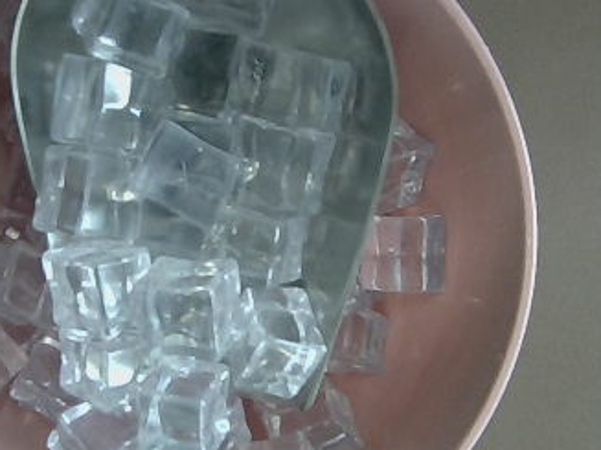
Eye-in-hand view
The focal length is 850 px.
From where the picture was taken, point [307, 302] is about 233mm away.
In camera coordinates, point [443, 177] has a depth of 267mm.
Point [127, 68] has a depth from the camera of 223mm.
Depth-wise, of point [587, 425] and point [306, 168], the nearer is point [306, 168].
